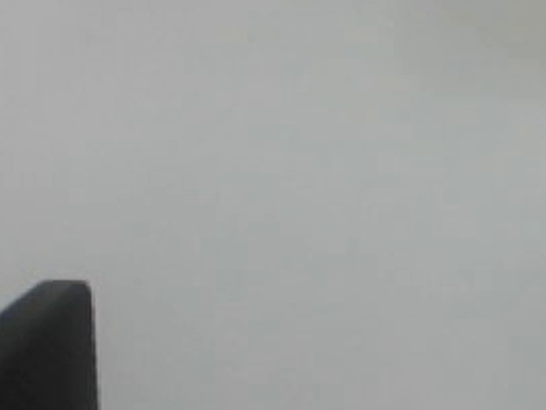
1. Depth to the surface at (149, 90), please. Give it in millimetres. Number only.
468
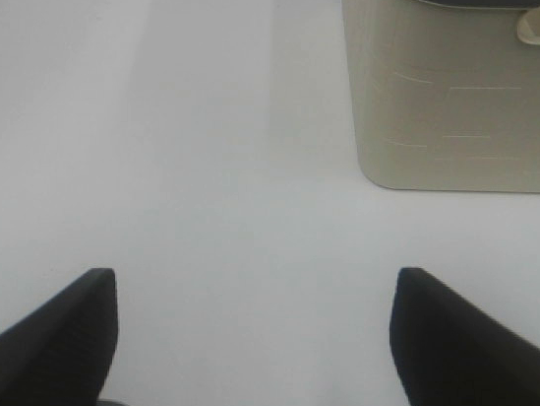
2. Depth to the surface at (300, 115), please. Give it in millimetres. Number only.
508
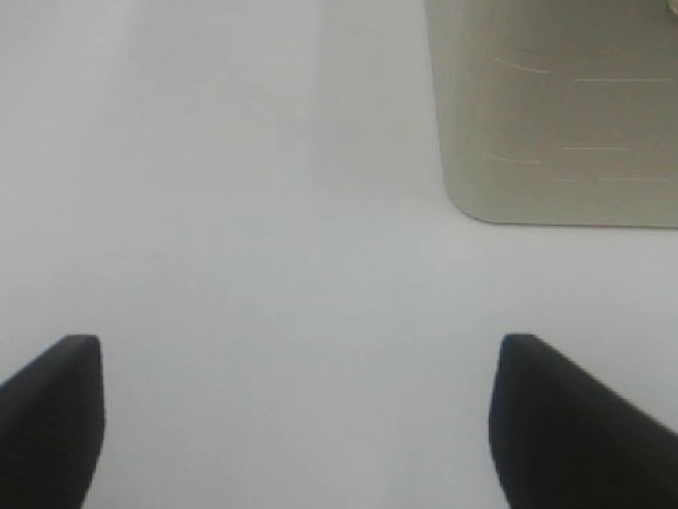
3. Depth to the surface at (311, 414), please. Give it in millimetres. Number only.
379
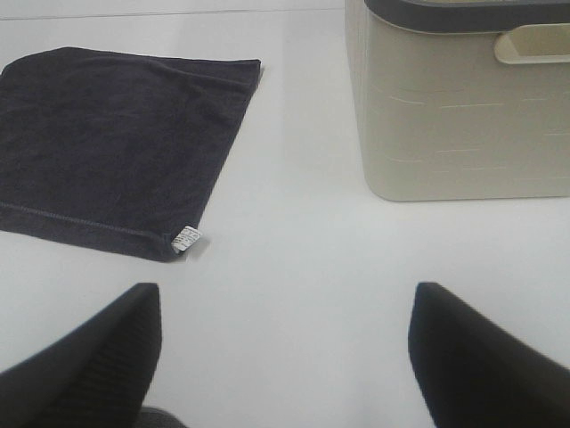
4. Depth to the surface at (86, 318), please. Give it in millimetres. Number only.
388
